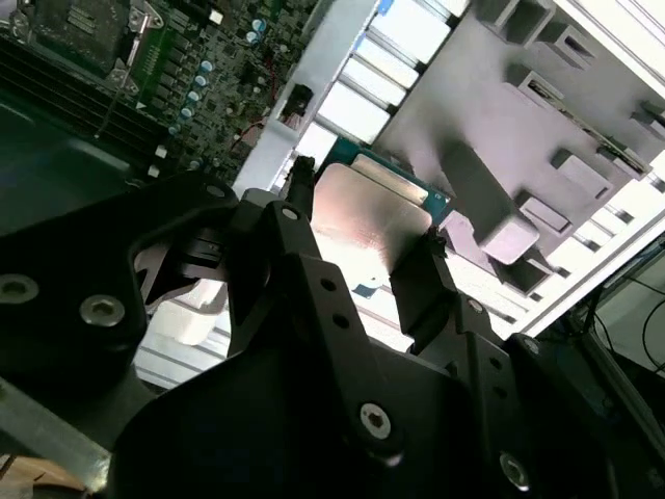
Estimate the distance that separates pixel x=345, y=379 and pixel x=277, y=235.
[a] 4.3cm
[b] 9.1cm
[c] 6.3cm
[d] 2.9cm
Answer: [a] 4.3cm
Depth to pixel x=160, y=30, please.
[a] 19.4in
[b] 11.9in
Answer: [b] 11.9in
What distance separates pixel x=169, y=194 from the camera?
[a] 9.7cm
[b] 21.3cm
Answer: [a] 9.7cm
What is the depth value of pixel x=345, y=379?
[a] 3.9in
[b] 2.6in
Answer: [b] 2.6in
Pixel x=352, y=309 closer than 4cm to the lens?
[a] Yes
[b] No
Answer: [b] No
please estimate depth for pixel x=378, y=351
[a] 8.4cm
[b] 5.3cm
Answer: [a] 8.4cm
